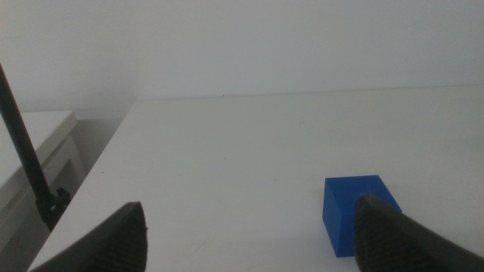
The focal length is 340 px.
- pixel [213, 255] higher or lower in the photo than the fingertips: lower
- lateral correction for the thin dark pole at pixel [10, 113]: left
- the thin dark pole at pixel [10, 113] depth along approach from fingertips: 30 cm
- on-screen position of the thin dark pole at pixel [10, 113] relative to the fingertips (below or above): above
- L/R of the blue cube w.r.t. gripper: right
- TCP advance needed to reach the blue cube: 17 cm
